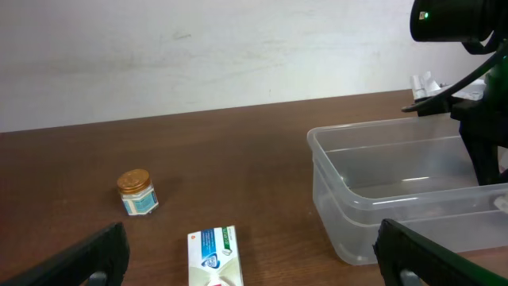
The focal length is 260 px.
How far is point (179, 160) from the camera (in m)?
0.444
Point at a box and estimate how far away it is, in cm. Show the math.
Location: (214, 257)
Opposite edges: (188, 257), (238, 255)
Span in the image = √((238 - 188)² + (257 - 255)²) = 50 px
Real span ≈ 4.9 cm
Distance from the camera = focal length · real span / span in the image = 260 · 4.9 / 50 = 25.5 cm
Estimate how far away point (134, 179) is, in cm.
32.6
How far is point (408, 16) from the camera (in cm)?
59.7
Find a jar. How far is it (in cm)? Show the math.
Location: (136, 191)
Opposite edges: (130, 171), (144, 214)
Span in the image = √((144 - 130)² + (214 - 171)²) = 45 px
Real span ≈ 5.9 cm
Distance from the camera = focal length · real span / span in the image = 260 · 5.9 / 45 = 34.1 cm
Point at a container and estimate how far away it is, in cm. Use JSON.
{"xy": [394, 171], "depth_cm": 34.4}
